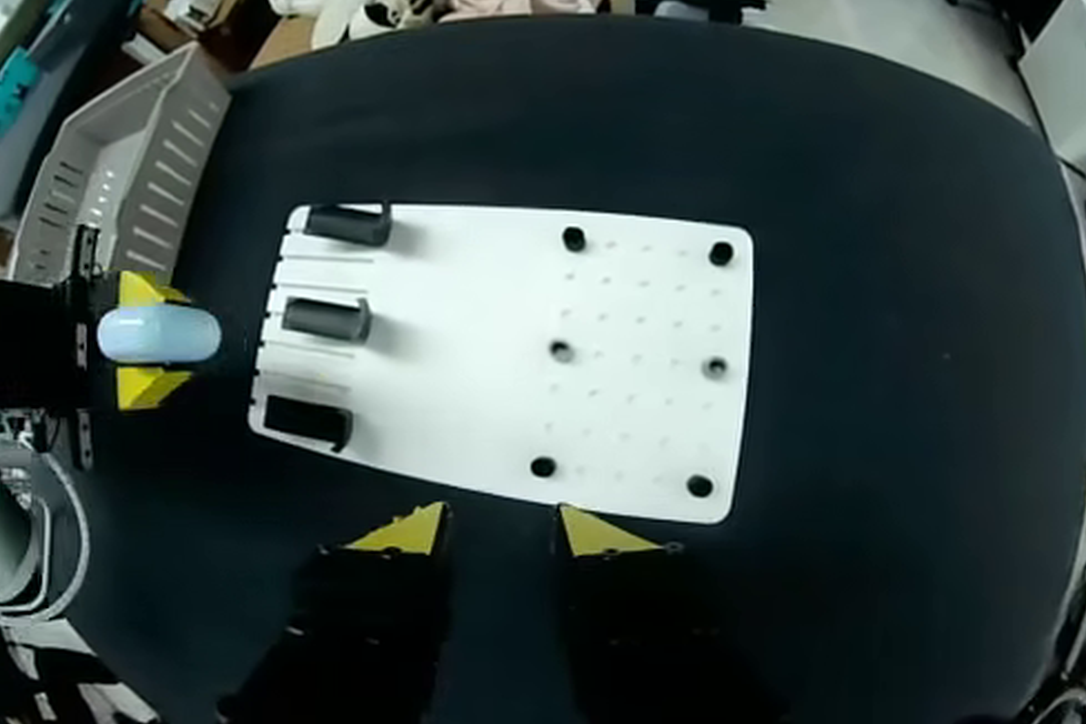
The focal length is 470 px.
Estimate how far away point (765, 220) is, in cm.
23.6
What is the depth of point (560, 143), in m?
0.275
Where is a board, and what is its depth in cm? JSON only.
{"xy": [638, 418], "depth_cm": 22.8}
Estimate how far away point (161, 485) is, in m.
0.303
